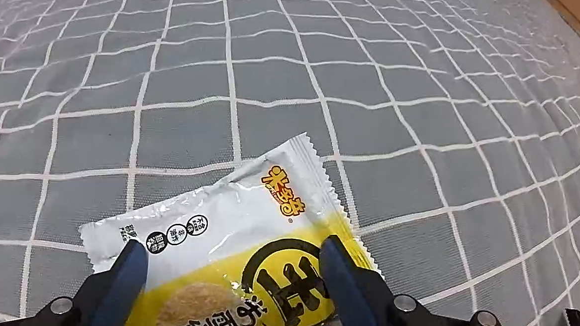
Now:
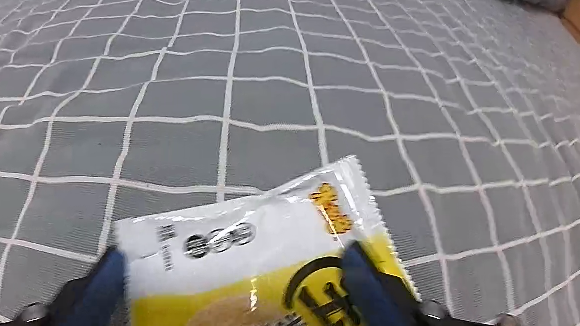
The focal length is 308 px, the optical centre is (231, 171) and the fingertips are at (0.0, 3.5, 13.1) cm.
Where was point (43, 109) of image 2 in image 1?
[43, 110]
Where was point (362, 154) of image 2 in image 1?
[364, 121]
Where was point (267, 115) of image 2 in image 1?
[271, 92]
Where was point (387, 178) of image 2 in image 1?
[389, 141]
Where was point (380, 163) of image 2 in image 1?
[382, 128]
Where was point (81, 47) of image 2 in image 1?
[74, 47]
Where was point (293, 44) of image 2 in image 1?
[283, 26]
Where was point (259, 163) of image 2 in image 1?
[271, 137]
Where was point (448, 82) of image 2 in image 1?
[433, 52]
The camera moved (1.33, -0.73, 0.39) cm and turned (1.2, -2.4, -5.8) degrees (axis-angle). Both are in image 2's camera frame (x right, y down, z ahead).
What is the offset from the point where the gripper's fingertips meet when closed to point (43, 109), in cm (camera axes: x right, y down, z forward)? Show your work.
In image 1: (43, 110)
Lens distortion: too large to triangulate
Depth by eye ≈ 16.6 cm
Right of the camera ≈ -12.0 cm
Down from the camera ≈ -3.9 cm
From the fingertips = (right, down, depth) - fingertips = (-12.0, -3.9, 16.6) - (0.0, 3.5, 13.1) = (-12.0, -7.4, 3.5) cm
Is that point where the fingertips would close? no
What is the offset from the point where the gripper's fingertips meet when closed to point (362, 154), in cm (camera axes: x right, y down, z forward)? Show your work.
In image 1: (364, 121)
Lens distortion: too large to triangulate
Depth by eye ≈ 14.6 cm
Right of the camera ≈ 6.6 cm
Down from the camera ≈ -0.9 cm
From the fingertips = (right, down, depth) - fingertips = (6.6, -0.9, 14.6) - (0.0, 3.5, 13.1) = (6.6, -4.4, 1.5) cm
Is that point where the fingertips would close? no
